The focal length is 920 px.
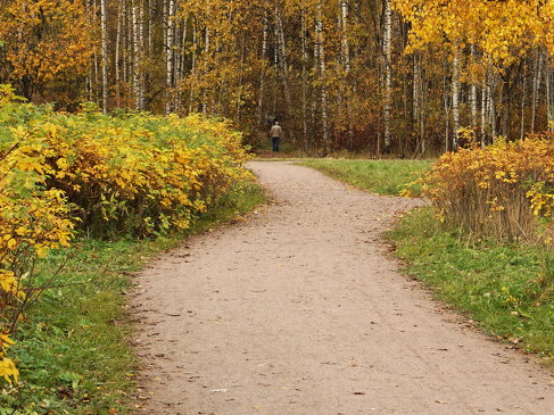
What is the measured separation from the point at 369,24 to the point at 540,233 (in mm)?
23102

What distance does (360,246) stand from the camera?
489 inches

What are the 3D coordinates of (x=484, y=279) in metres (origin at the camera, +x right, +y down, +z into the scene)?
(1.96, 0.68, 9.36)

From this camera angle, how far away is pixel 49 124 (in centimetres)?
1051

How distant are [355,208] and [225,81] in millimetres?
15454

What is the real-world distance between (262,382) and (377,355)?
3.83ft

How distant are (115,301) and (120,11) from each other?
2457 cm

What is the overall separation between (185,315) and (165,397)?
7.39 ft

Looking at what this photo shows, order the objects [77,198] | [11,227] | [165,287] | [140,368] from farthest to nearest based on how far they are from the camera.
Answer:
[77,198], [165,287], [140,368], [11,227]

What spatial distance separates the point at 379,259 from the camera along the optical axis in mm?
11436

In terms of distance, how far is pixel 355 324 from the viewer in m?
8.14

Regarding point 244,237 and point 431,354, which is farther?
point 244,237

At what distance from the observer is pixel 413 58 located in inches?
1227

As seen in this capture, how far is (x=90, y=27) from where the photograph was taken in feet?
94.3

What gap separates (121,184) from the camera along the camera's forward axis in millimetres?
11286

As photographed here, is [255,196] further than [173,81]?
No

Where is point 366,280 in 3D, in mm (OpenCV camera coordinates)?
(930, 766, 10114)

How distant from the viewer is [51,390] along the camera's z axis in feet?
18.7

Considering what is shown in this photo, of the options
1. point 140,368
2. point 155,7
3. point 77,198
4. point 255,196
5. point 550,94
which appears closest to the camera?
point 140,368

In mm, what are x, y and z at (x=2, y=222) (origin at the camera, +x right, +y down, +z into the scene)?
(-1452, 83, 4766)

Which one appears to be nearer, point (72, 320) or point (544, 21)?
point (72, 320)

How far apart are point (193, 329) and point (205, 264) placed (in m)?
3.00

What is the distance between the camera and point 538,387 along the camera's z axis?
21.5ft
